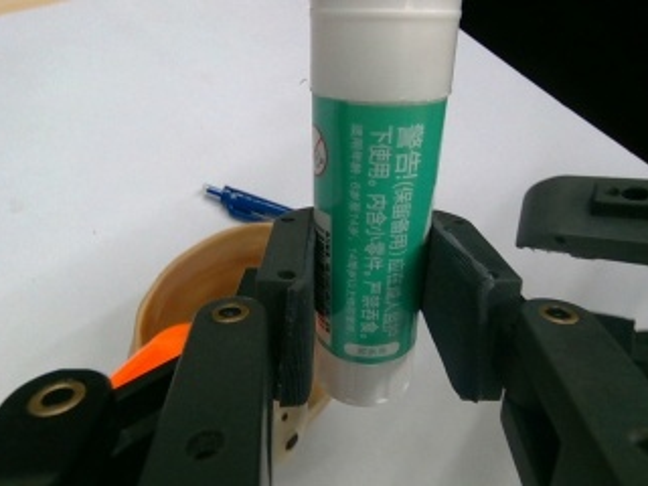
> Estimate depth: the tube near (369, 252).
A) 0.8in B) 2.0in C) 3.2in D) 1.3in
C) 3.2in
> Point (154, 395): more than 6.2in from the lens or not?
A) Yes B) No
B) No
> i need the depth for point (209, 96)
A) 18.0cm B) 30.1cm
B) 30.1cm
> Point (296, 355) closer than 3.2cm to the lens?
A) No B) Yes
A) No
